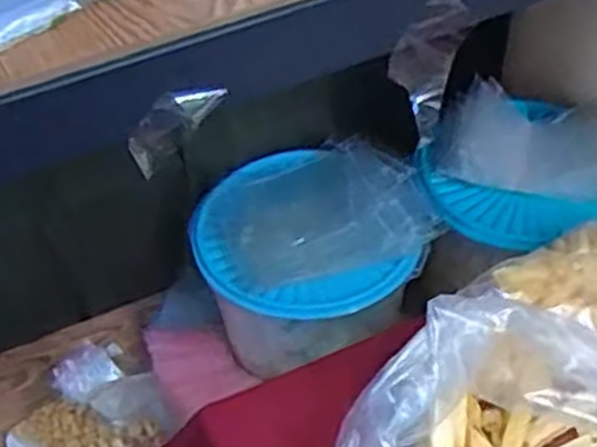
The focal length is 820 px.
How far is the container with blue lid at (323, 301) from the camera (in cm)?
77.4
